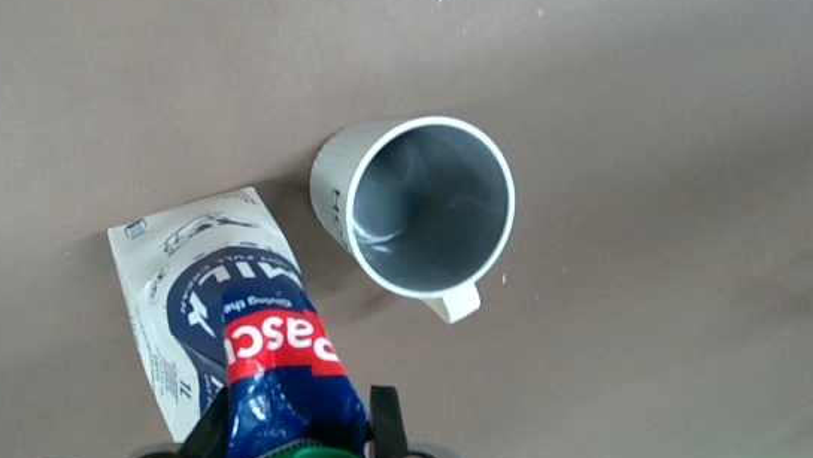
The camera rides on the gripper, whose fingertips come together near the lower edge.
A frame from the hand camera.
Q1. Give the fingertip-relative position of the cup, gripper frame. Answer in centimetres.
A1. 5.5 centimetres to the right, then 6.2 centimetres up, then 19.6 centimetres forward.

